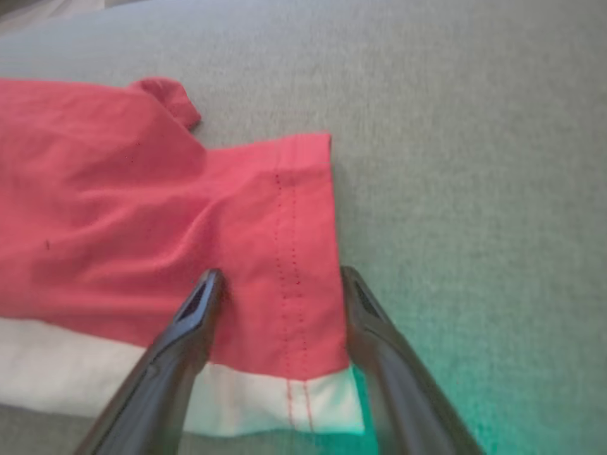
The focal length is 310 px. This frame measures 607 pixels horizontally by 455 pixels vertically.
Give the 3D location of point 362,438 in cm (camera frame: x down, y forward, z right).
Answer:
(6.1, 8.6, 1.7)

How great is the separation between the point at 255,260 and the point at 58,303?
0.204 feet

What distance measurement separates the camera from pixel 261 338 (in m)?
0.091

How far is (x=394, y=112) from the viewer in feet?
0.473

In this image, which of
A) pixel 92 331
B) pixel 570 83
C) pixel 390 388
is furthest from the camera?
pixel 570 83

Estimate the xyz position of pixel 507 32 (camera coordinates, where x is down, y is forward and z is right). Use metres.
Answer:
(-0.098, 0.169, 0.102)

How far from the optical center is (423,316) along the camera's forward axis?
0.325 feet

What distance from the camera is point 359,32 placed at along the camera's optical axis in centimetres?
18.3

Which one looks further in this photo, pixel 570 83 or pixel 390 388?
pixel 570 83

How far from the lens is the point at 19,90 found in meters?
0.114

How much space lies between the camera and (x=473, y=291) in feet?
0.332

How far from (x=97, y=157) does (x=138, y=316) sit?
0.188ft

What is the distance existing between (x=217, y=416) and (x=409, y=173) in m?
0.109

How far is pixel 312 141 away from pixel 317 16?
129 millimetres

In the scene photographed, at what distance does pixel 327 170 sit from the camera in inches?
4.26

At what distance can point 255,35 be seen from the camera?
197 mm

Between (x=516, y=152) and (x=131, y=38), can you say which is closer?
(x=516, y=152)

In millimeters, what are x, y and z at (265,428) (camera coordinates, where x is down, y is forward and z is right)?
(59, 86, -11)

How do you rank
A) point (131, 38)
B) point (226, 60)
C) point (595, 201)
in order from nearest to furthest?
point (595, 201), point (226, 60), point (131, 38)

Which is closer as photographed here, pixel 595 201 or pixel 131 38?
pixel 595 201

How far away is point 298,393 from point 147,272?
2.33 inches

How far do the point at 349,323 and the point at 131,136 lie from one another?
101 mm

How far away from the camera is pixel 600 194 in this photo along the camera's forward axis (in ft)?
0.374
